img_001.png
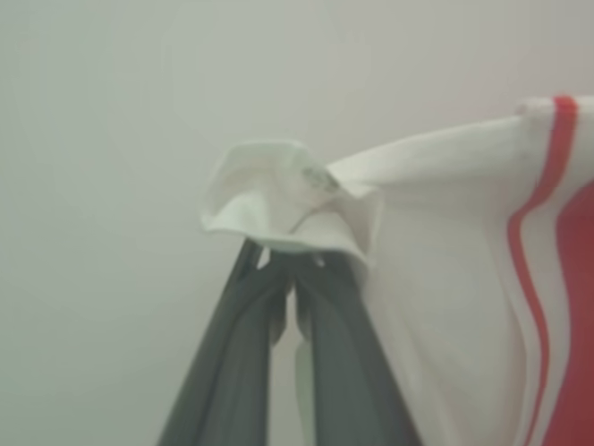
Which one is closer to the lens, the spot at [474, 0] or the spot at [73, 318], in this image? the spot at [474, 0]
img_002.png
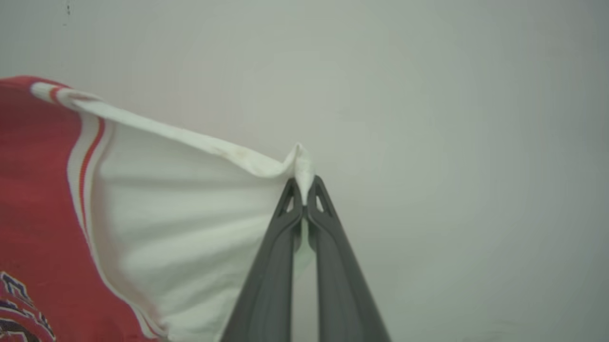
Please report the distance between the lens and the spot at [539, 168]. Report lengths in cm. roughly 30.7 centimetres
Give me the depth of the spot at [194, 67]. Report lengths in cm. roughly 30.4 centimetres
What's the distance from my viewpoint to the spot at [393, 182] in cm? roughly 30.2 centimetres
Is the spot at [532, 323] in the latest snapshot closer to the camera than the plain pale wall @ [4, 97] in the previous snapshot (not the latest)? no
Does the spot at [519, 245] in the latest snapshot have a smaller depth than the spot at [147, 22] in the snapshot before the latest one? no
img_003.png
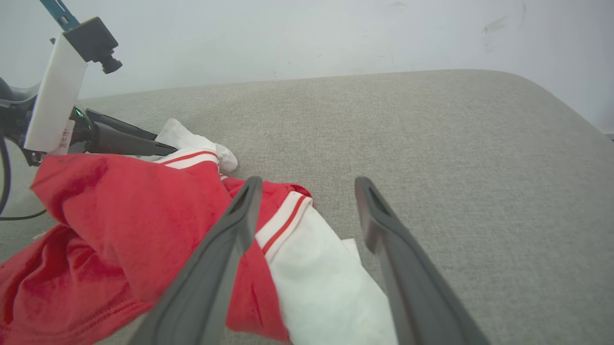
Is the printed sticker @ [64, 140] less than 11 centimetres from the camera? no
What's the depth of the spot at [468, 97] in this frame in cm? roughly 30.7 centimetres
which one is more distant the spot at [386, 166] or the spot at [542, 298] the spot at [386, 166]
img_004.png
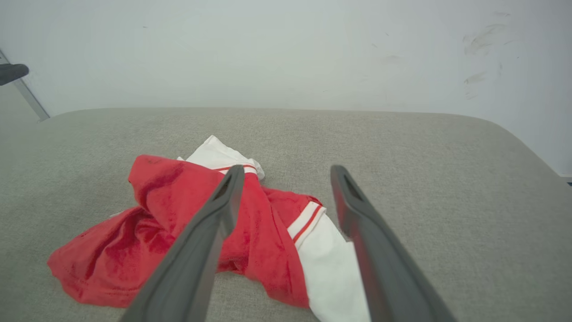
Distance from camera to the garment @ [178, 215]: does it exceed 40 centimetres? no
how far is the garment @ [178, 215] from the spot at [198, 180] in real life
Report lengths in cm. roughly 3.6 centimetres
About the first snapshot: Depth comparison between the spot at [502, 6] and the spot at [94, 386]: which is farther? the spot at [94, 386]
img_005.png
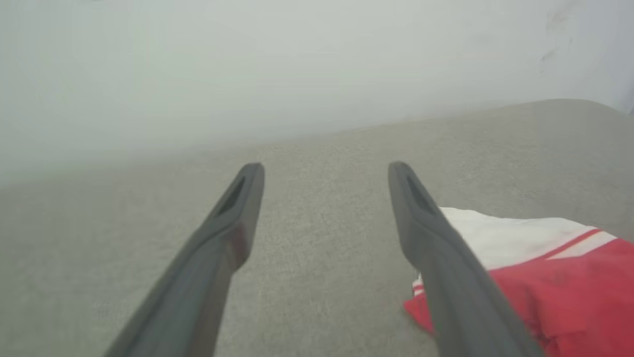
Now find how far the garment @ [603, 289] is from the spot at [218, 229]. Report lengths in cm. roughly 22.9 centimetres
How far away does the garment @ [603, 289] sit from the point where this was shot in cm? roughly 17.9 centimetres
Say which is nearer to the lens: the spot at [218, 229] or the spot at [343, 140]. the spot at [218, 229]
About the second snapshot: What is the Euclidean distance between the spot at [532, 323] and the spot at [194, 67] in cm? roughly 65.9 centimetres
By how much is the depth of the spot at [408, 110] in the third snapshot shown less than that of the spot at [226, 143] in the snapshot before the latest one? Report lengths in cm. 7.2 centimetres
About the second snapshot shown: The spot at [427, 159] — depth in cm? roughly 30.0 centimetres
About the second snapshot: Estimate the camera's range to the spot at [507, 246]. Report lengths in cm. roughly 32.1 centimetres
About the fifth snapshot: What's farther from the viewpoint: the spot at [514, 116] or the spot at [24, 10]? the spot at [514, 116]
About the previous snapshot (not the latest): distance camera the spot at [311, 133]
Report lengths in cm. roughly 37.9 centimetres
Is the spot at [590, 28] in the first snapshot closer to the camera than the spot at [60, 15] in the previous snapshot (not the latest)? yes
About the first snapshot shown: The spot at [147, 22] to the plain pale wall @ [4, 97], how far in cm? roughly 10.9 centimetres
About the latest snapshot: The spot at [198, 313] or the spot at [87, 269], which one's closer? the spot at [198, 313]
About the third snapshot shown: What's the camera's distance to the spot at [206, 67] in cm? roughly 56.0 centimetres
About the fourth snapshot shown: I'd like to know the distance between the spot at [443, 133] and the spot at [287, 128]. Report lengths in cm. roughly 26.9 centimetres
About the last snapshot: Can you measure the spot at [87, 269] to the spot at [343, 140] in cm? roughly 29.9 centimetres
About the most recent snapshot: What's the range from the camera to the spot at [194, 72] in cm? roughly 47.8 centimetres
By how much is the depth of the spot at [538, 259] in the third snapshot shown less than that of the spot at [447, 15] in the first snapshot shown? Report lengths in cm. 12.8 centimetres
